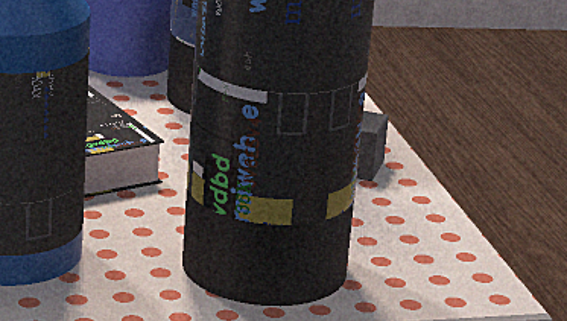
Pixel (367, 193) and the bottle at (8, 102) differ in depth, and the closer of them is the bottle at (8, 102).
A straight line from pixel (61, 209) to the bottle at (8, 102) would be 6cm long.
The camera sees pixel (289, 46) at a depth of 74cm.
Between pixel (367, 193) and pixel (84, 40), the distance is 20cm.
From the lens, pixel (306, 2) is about 73cm away.
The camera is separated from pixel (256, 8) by 74cm.
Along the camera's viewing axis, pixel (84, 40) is 77cm out.
